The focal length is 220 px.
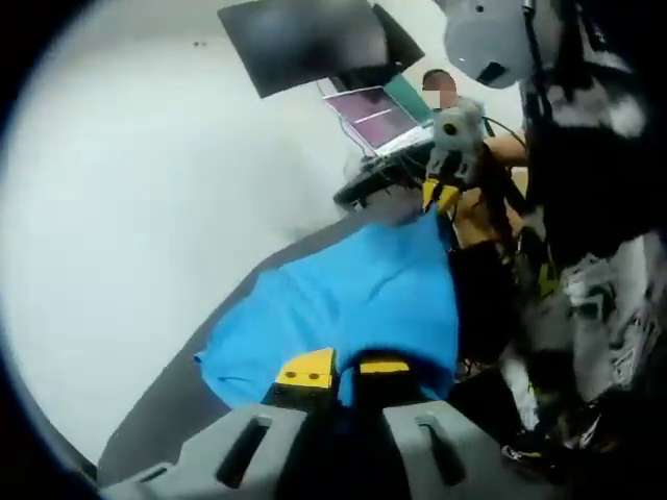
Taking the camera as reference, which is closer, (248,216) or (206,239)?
(206,239)

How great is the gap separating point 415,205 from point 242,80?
1426 millimetres

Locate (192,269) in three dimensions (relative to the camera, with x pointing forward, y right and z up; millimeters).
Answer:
(655, -516, -66)

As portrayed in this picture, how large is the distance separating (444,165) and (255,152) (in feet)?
3.28

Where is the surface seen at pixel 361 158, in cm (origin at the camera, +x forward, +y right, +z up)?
(176.2, 19.4, 78.3)

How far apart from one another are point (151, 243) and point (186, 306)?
0.25m

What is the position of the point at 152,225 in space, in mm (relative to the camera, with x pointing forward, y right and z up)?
(559, -643, 87)

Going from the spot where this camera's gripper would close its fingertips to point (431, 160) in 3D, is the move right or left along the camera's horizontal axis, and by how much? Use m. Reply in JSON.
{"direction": "right", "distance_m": 0.159}

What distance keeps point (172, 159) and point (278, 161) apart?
59.6 cm

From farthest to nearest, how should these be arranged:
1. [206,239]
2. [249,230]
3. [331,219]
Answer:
[331,219]
[249,230]
[206,239]

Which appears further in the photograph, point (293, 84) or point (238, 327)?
point (293, 84)

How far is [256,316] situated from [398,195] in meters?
0.44

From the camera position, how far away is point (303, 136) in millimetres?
1357

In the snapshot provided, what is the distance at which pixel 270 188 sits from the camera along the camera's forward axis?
3.413ft

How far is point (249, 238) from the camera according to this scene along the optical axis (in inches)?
34.84

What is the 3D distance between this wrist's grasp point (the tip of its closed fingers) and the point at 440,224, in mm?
225

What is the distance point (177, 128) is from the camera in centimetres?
67.8

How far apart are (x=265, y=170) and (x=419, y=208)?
0.89m

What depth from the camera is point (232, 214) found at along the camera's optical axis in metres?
0.84

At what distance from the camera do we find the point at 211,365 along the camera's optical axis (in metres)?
0.29

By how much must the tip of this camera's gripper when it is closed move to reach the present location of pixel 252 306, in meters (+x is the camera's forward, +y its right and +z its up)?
(0.262, -0.160, -0.056)

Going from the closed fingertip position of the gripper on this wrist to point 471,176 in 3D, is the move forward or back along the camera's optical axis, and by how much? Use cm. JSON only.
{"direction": "forward", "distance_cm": 14.9}

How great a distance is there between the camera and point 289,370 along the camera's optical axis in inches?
3.28

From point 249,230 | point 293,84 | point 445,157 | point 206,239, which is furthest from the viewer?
point 249,230

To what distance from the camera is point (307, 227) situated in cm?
117.5

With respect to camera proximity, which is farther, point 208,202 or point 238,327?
point 208,202

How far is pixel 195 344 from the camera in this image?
47.9 cm
